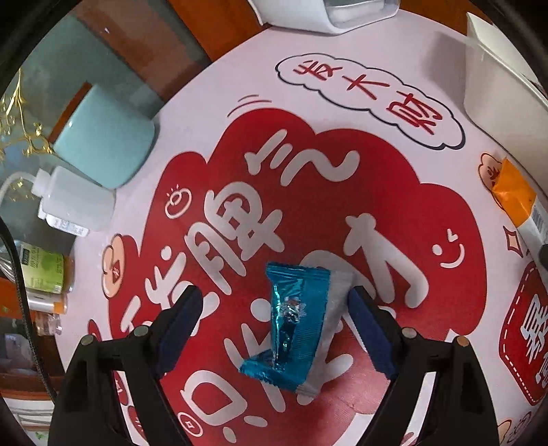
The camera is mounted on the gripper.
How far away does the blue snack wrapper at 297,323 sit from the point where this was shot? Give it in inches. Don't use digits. Four inches.
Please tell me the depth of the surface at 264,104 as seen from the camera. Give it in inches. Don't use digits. Seven inches.
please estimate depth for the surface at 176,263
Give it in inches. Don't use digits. Six inches.
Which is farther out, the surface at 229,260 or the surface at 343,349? The surface at 229,260.
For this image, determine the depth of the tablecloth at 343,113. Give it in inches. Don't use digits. Six inches.
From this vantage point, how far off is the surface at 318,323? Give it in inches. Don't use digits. Four inches.
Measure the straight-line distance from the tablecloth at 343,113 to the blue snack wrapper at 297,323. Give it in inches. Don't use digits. Six inches.
